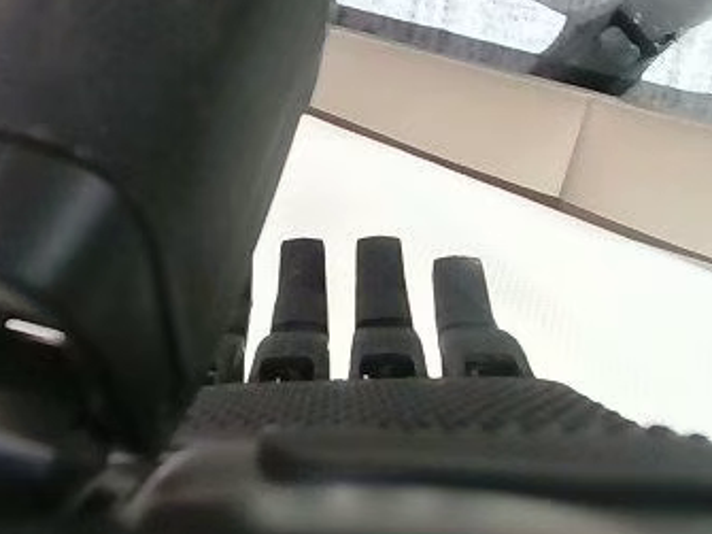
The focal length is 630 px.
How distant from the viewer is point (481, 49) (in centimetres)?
61.3

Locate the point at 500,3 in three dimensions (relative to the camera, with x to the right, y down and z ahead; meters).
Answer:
(0.134, -0.247, 0.600)

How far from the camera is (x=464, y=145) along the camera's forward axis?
0.403 meters

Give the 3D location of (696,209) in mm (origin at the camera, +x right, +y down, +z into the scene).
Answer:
(190, -34, 381)

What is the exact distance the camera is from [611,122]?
1.289ft

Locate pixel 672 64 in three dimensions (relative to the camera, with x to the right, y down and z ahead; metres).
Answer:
(0.271, -0.176, 0.574)

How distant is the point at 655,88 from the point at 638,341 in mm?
307

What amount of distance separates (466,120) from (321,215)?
0.356 ft

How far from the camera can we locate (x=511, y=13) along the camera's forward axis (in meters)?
0.601

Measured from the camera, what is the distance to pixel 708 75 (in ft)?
1.877

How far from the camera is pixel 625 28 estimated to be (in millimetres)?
545

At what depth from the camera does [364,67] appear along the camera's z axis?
1.378ft

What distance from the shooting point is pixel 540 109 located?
1.317 ft

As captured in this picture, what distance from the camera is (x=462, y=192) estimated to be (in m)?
0.388
